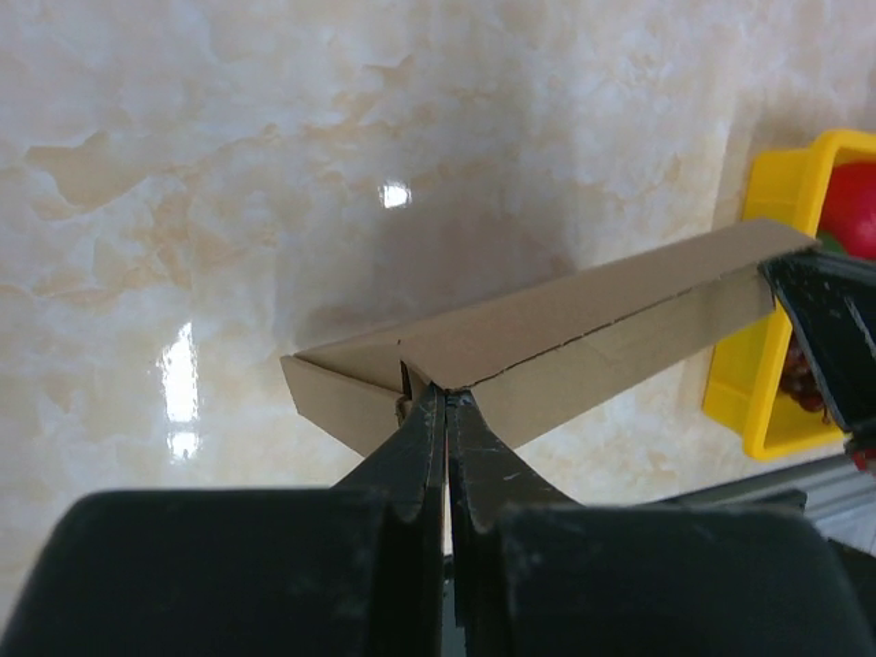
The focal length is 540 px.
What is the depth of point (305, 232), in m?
0.274
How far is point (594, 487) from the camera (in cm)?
43.0
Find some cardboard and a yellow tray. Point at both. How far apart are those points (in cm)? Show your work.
Cardboard: pixel (542, 352), depth ≈ 15.7 cm
Yellow tray: pixel (789, 178), depth ≈ 37.8 cm
Offset across the image ≈ 24.6 cm
Depth offset = 37.8 - 15.7 = 22.1 cm
Straight-line distance = sqrt(offset across the image^2 + depth offset^2) = sqrt(24.6^2 + 22.1^2) = 33.1 cm
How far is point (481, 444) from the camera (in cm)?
9.9
